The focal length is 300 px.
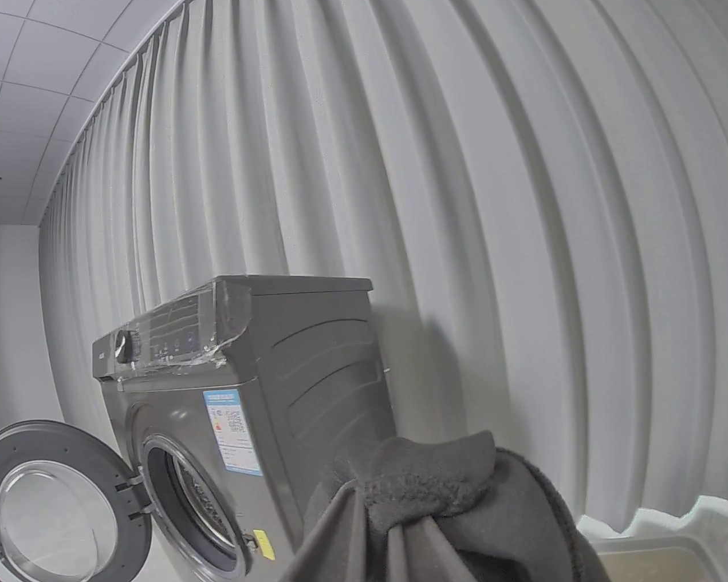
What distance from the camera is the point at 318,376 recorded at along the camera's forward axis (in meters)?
0.44

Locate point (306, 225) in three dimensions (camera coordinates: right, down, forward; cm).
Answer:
(-17.6, -20.4, 90.6)

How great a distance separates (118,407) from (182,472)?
21.4 centimetres

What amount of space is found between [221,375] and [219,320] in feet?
0.21

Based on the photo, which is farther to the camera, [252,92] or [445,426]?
[252,92]

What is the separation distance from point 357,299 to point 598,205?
0.60 metres

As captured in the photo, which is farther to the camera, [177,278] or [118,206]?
[118,206]

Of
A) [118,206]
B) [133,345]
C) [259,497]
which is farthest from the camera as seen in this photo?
[118,206]

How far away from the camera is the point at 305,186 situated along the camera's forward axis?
0.92m

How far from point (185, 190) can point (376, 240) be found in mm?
947

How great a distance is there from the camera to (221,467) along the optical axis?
0.34 metres

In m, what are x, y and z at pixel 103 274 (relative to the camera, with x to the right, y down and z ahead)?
(-1.691, -0.154, 1.579)

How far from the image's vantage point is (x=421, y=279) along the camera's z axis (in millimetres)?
803

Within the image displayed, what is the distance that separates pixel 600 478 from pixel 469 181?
2.961ft

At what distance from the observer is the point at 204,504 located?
22.13 inches

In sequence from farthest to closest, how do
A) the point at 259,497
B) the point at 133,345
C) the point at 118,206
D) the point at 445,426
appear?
1. the point at 118,206
2. the point at 445,426
3. the point at 133,345
4. the point at 259,497

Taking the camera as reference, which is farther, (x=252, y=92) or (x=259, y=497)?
(x=252, y=92)

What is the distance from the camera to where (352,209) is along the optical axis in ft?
2.68

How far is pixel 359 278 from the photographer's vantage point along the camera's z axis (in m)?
0.64

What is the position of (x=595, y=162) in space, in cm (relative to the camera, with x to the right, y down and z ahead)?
(54.1, -32.0, 57.1)

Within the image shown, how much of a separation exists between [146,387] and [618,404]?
3.327 ft

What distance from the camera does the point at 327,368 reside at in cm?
46.4

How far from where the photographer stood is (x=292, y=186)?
91.1cm
